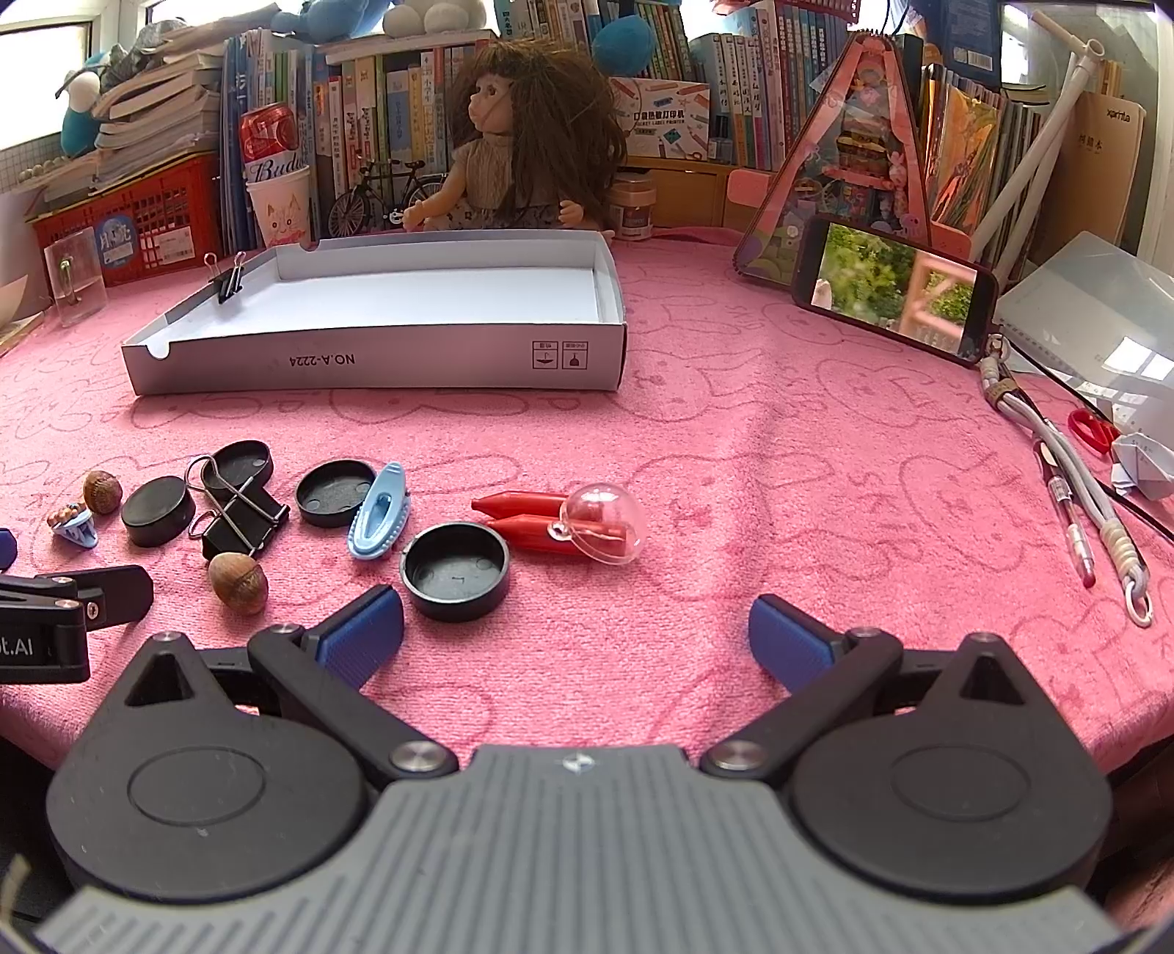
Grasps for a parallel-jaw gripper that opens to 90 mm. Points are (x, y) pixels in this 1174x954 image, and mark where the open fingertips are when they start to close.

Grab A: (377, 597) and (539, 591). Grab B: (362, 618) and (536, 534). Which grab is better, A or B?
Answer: A

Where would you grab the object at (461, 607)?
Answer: [[457, 500], [464, 681]]

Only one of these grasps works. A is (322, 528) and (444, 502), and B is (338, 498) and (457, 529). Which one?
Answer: A

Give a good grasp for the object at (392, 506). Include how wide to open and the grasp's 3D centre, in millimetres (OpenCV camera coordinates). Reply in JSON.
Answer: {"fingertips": [[346, 592], [419, 470]], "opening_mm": 64, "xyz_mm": [-67, 20, 180]}

